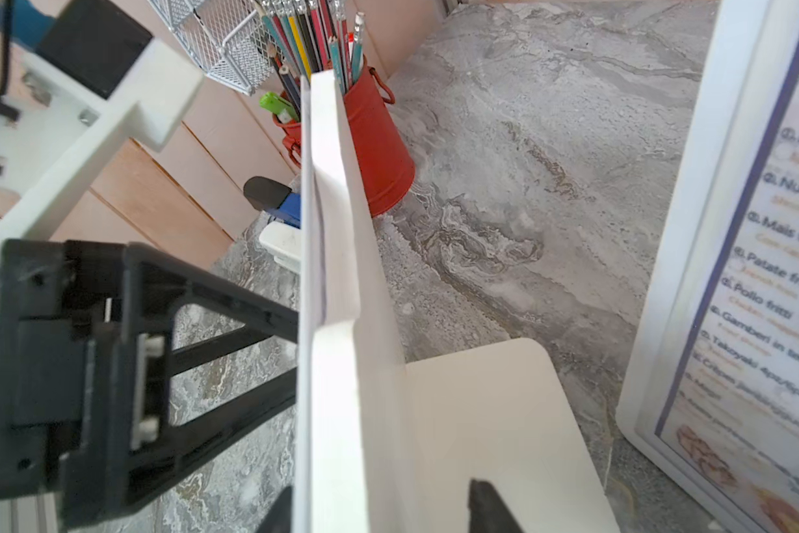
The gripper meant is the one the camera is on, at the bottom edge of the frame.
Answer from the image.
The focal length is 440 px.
[request] left or right for the red pencil cup
[reply] left
[request] Estimate how much forward motion is left before the fingertips come level with the red pencil cup. [m] Leave out the unit.
[reply] 0.337
